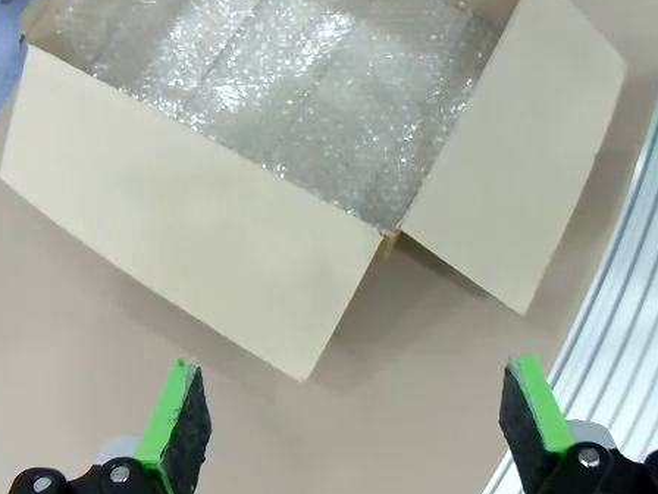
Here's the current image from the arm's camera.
Estimate how far from the lens the spot at pixel (463, 256) is. Tell me briefly. Answer: Seen from the camera, the spot at pixel (463, 256) lies at a depth of 34.3 centimetres.
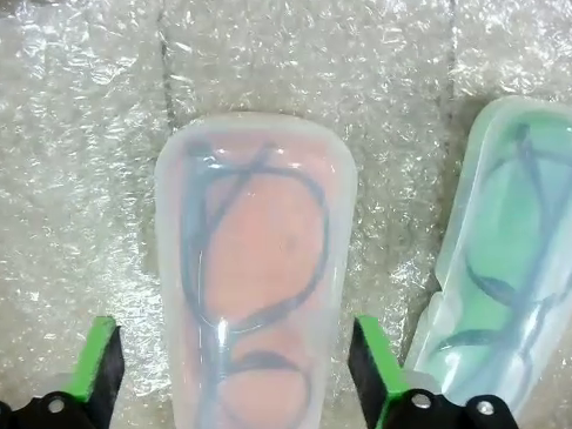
Estimate how far from the lens the spot at pixel (103, 84) is. Tell me briefly. Answer: Seen from the camera, the spot at pixel (103, 84) lies at a depth of 13.3 centimetres.
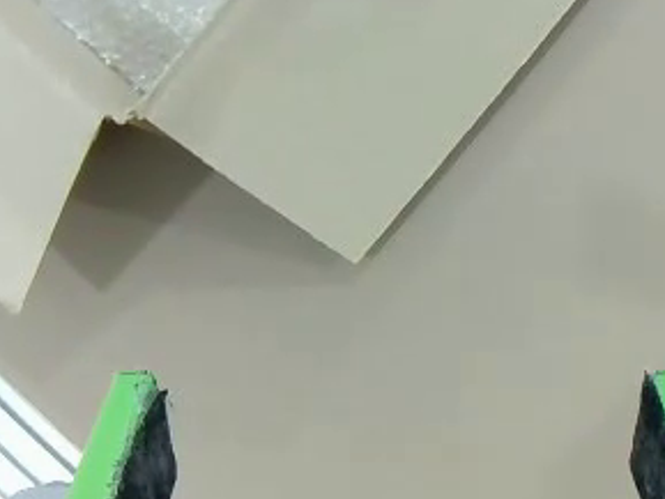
Estimate how far from the lens the spot at pixel (534, 438) is. Tell me briefly. Answer: Seen from the camera, the spot at pixel (534, 438) lies at a depth of 39.6 centimetres.
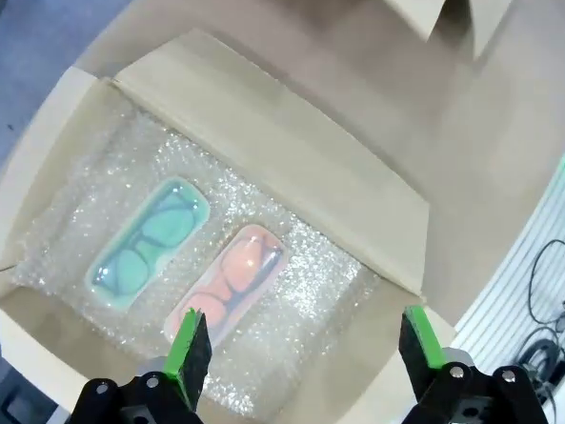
Estimate how far from the lens the spot at pixel (392, 220) is. Tell me briefly. Answer: Seen from the camera, the spot at pixel (392, 220) lies at a depth of 33.2 centimetres.
